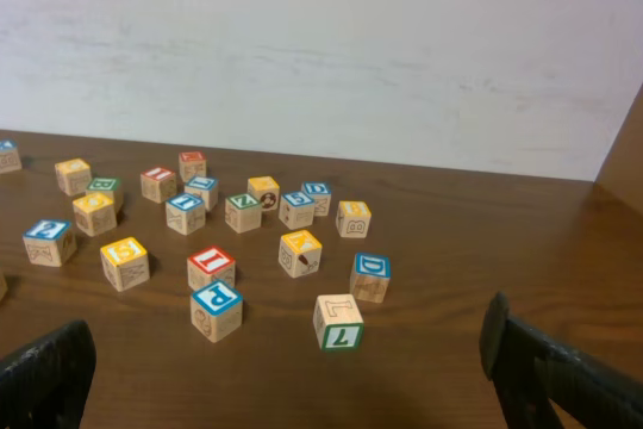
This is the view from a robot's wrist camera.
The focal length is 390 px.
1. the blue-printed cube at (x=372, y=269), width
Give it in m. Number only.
0.033
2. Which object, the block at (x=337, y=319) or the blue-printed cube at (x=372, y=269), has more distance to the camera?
blue-printed cube
